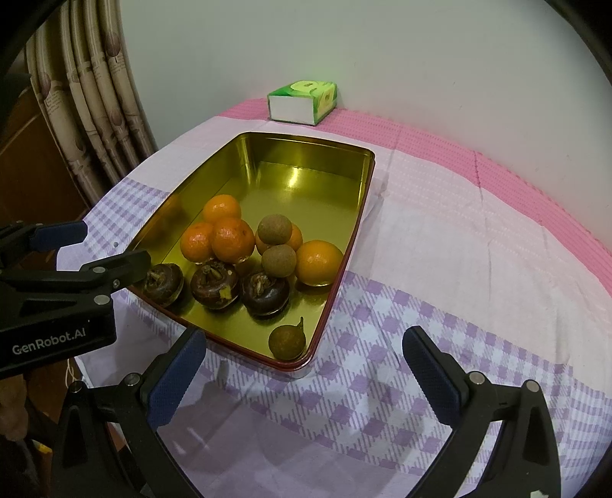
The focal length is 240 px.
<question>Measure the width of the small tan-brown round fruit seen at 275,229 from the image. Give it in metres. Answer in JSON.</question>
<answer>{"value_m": 0.026}</answer>
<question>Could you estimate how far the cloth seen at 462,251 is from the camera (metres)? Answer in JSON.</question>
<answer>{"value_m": 0.215}</answer>
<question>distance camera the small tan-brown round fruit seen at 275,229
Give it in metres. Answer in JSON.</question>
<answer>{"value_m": 0.166}</answer>
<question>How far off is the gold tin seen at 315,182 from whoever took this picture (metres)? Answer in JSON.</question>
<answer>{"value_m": 0.273}</answer>
